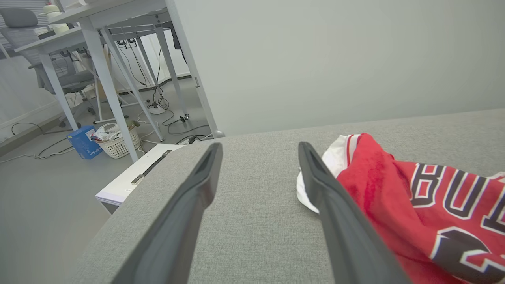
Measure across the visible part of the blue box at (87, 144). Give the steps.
True size ≈ 21.0 cm
Edges: (78, 129), (94, 156)
Size in the image = √((94 - 78)² + (156 - 129)²) = 31 px
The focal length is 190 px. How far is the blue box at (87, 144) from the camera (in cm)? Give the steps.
Depth = focal length · true size / size in the image = 190 · 21.0 / 31 = 128.7 cm
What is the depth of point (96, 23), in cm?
73.9
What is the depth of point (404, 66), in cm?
50.0
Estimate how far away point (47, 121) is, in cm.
216.4
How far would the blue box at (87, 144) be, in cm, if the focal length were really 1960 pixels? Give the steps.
Depth = focal length · true size / size in the image = 1960 · 21.0 / 31 = 1327.7 cm
